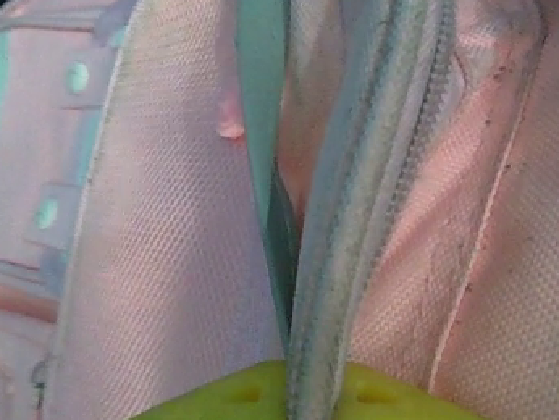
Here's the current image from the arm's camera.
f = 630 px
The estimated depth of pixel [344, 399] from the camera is 7.9 cm.
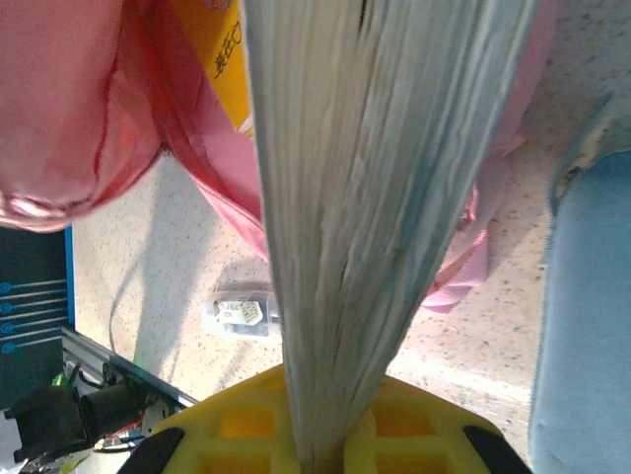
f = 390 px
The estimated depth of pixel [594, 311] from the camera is 17.2 cm.
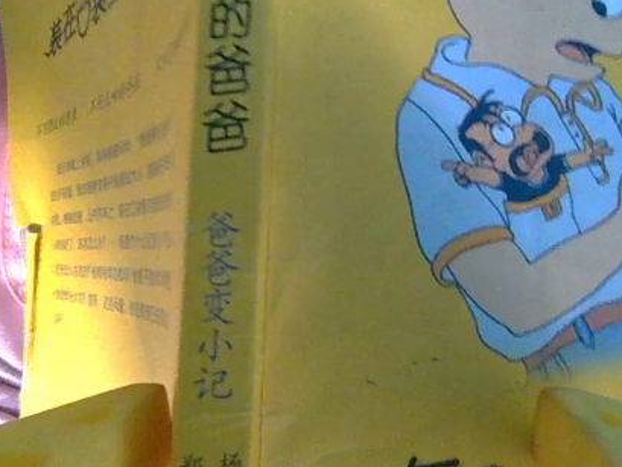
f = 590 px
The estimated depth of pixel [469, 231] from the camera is 8.7 cm.
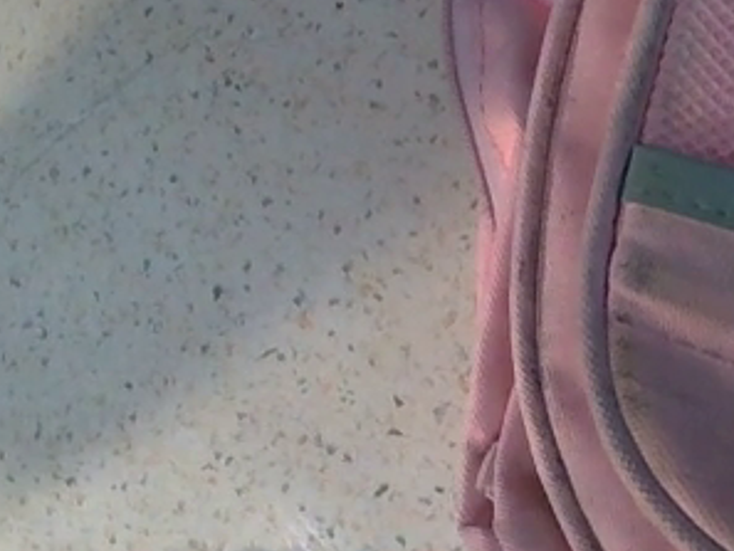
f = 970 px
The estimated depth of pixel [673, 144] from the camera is 15.3 cm.
